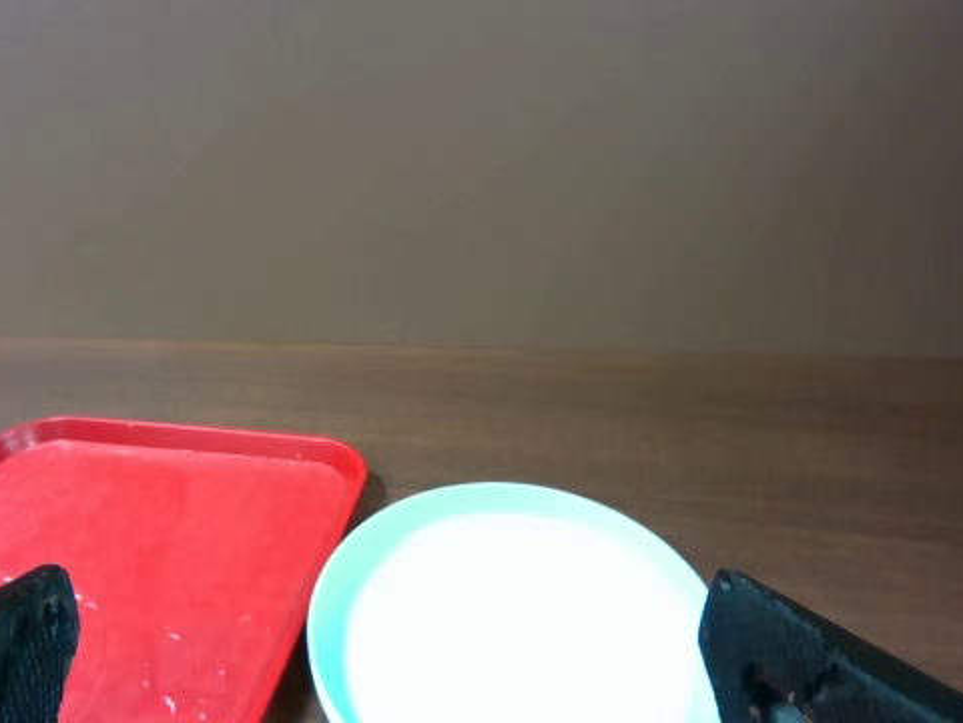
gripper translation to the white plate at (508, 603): 0.06 m right, 0.17 m down, 0.17 m forward
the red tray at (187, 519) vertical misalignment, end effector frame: 0.19 m down
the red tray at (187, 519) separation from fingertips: 0.34 m
